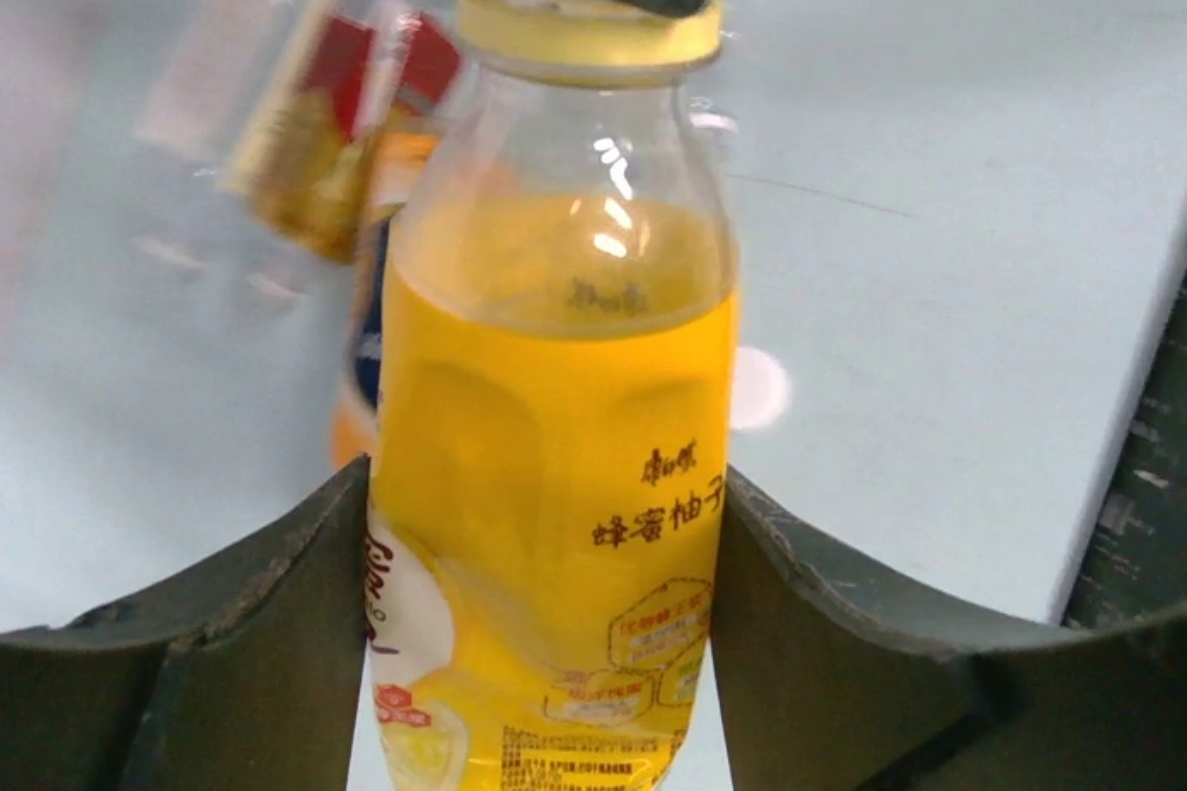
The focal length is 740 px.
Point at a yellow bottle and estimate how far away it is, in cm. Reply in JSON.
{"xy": [546, 500], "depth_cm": 10.0}
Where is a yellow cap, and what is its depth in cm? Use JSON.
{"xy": [536, 19], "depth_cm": 7.2}
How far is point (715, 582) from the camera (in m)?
0.125
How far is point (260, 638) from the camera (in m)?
0.077
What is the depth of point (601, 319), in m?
0.088
